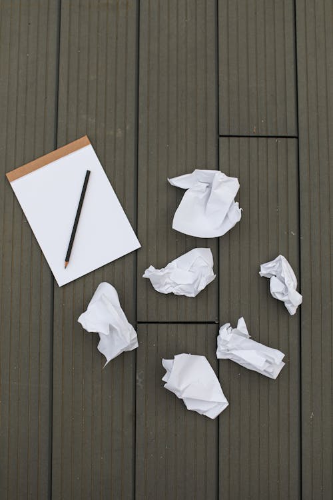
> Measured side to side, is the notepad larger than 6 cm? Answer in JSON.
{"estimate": true}
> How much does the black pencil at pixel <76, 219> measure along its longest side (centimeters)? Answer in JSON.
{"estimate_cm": 17.1}
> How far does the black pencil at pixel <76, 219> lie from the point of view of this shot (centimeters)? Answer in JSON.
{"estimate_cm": 111.5}
